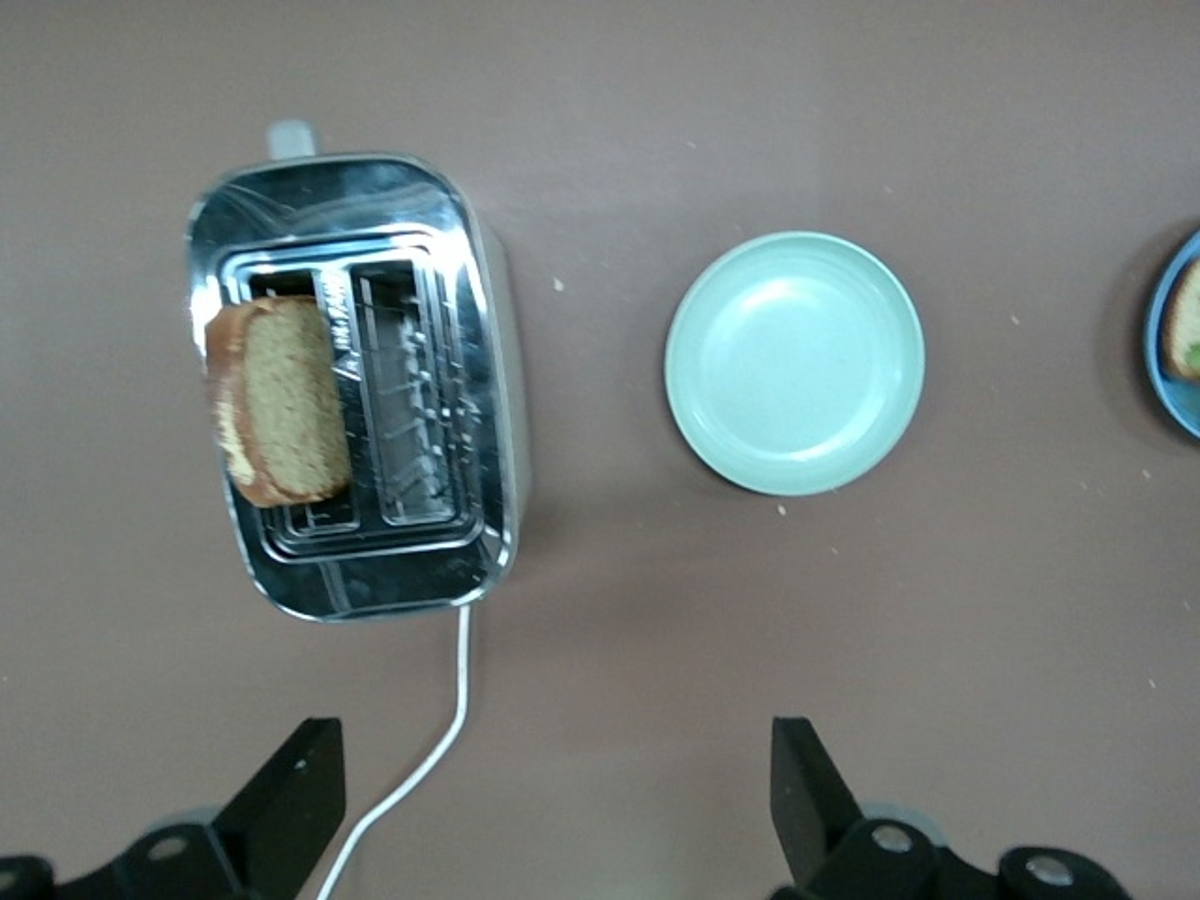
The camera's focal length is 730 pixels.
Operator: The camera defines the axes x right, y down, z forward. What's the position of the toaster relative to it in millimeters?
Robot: -67, -43, 385
